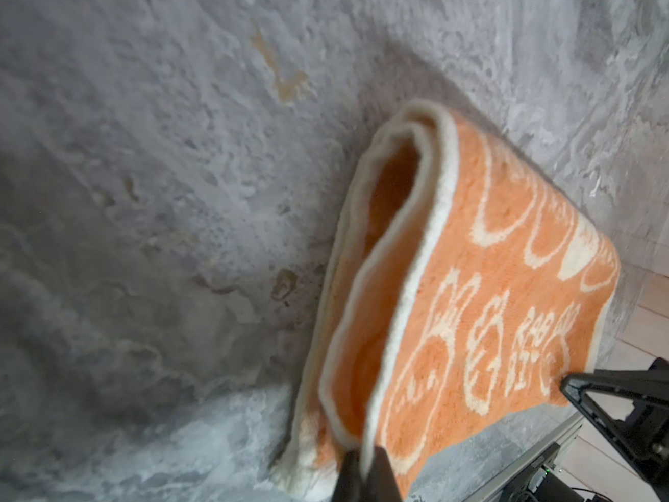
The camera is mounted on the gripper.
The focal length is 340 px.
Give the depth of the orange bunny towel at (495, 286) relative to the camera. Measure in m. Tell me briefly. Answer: The camera is separated from the orange bunny towel at (495, 286) by 0.136 metres.
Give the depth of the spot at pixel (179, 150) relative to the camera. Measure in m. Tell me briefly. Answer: The camera is separated from the spot at pixel (179, 150) by 0.071 metres.
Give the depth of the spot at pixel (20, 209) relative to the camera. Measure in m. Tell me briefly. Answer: The camera is separated from the spot at pixel (20, 209) by 0.061 metres.
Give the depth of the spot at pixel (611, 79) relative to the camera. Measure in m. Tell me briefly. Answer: The camera is separated from the spot at pixel (611, 79) by 0.175 metres.
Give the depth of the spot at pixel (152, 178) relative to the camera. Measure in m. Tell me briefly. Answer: The camera is separated from the spot at pixel (152, 178) by 0.070 metres.
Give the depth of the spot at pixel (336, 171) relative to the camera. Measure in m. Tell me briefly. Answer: The camera is separated from the spot at pixel (336, 171) by 0.093 metres.
